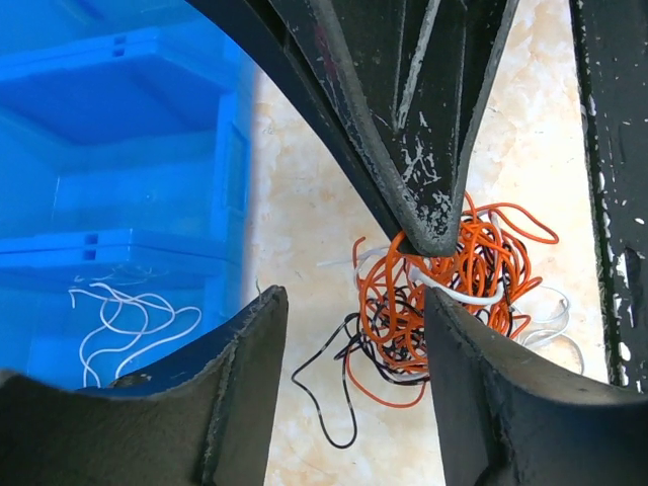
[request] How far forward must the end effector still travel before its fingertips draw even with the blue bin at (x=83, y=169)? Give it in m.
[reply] 0.260m
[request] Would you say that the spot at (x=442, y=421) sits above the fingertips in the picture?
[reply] no
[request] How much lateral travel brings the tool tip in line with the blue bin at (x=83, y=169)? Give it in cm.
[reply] 27.7cm to the left
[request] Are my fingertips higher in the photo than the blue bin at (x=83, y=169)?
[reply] no
